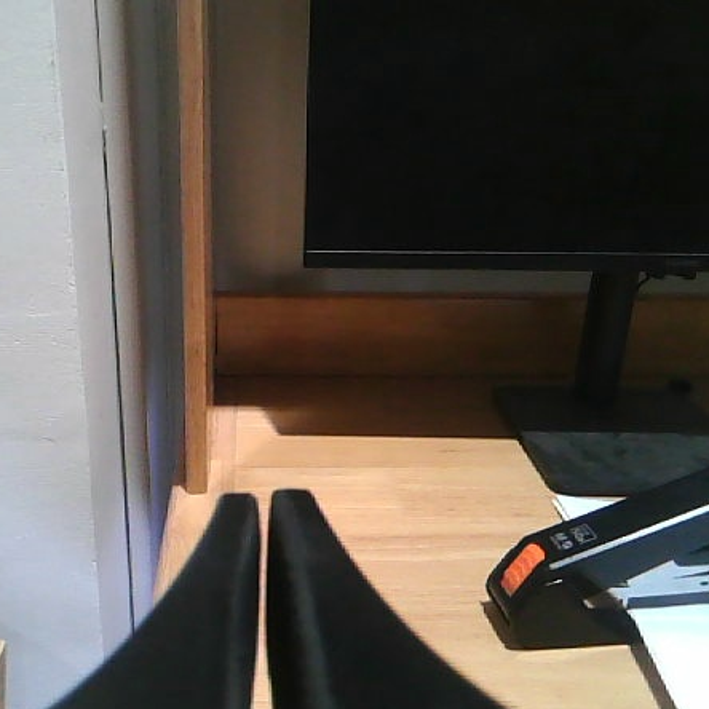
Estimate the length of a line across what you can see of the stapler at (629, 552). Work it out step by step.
True size ≈ 6.1 cm
Edge pixels: (611, 505), (650, 606)
Size in pixels = sqrt((650 - 611)^2 + (606 - 505)^2) = 108 px
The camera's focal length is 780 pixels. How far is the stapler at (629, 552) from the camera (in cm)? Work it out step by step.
Depth = focal length * true size / size in pixels = 780 * 6.1 / 108 = 44.1 cm
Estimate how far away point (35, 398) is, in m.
0.533
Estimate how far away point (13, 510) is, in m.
0.563
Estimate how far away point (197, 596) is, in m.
0.085
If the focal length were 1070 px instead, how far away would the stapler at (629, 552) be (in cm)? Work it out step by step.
Depth = focal length * true size / size in pixels = 1070 * 6.1 / 108 = 60.4 cm
